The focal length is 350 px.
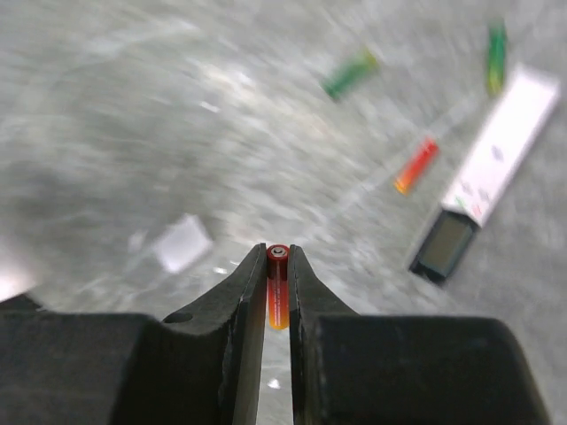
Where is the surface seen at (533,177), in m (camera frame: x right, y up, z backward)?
(0.174, 0.024, -0.247)

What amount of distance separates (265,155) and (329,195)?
6.3 centimetres

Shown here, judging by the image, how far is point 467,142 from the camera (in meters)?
0.255

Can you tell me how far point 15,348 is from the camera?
32 millimetres

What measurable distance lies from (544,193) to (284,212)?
191 mm

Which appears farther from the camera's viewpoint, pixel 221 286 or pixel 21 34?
pixel 21 34

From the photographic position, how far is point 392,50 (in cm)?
26.7

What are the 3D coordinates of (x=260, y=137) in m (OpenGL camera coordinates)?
(-0.025, 0.061, -0.293)

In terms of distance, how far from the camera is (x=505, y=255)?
0.252m

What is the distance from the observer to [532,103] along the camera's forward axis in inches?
8.81

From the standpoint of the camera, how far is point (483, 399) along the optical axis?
2.9 centimetres

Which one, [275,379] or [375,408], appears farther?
[275,379]

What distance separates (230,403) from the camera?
2.76 inches

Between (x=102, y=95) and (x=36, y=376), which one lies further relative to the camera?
(x=102, y=95)

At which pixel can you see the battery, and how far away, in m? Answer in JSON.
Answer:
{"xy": [277, 292], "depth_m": 0.148}

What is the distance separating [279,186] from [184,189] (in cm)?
8.8

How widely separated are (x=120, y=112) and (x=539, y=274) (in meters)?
0.374

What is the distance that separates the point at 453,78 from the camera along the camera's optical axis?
25.7 cm
